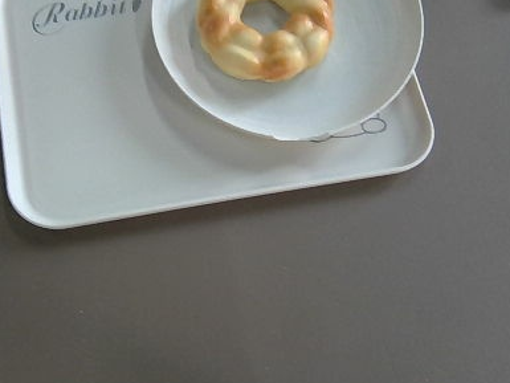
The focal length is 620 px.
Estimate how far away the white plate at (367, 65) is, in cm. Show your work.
True size ≈ 19.9 cm
Opposite edges: (153, 21), (421, 21)
Size in the image = 421 − 153 = 268 px
Distance from the camera = focal length × true size ÷ size in the image = 620 × 19.9 ÷ 268 = 46.0 cm
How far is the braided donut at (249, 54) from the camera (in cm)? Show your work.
True size ≈ 9.8 cm
Opposite edges: (196, 18), (331, 18)
Size in the image = 331 − 196 = 135 px
Distance from the camera = focal length × true size ÷ size in the image = 620 × 9.8 ÷ 135 = 45.0 cm
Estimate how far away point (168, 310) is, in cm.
40.7
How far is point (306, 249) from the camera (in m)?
0.424
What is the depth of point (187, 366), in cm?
39.6
